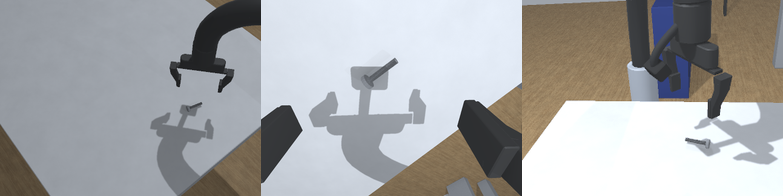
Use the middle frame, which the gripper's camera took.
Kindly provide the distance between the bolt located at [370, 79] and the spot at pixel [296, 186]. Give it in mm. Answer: 339 mm
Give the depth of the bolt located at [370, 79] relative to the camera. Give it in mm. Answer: 178 mm
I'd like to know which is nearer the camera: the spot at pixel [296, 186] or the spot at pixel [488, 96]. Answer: The spot at pixel [488, 96]
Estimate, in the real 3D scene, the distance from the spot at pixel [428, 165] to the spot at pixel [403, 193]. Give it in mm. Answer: 622 mm
